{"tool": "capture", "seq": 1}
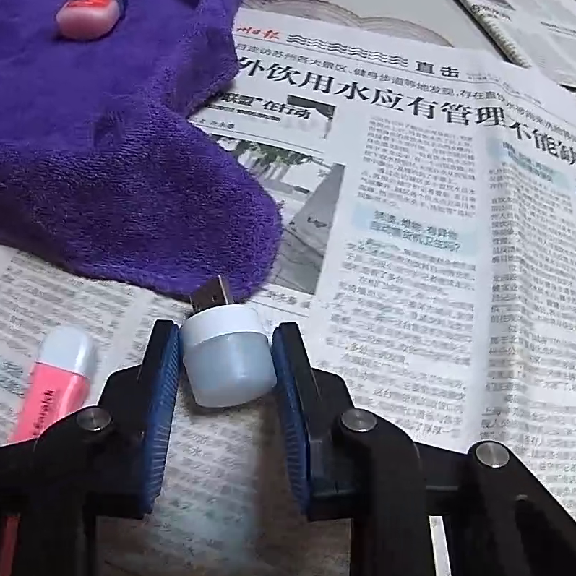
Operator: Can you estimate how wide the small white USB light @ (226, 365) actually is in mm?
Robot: 22 millimetres
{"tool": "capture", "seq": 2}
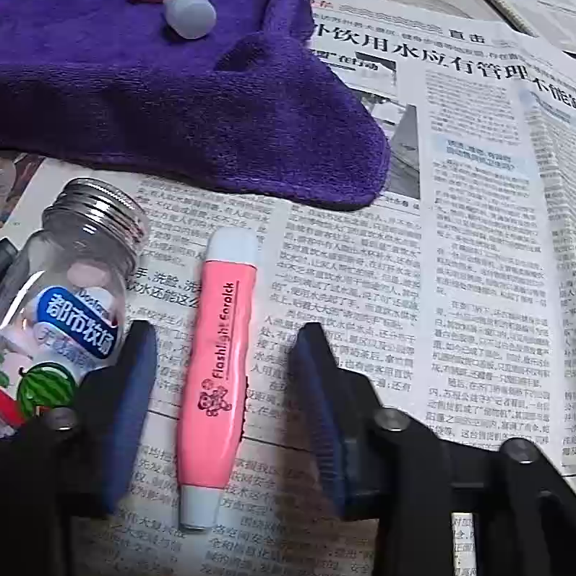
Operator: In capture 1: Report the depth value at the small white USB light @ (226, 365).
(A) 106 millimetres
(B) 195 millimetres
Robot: A
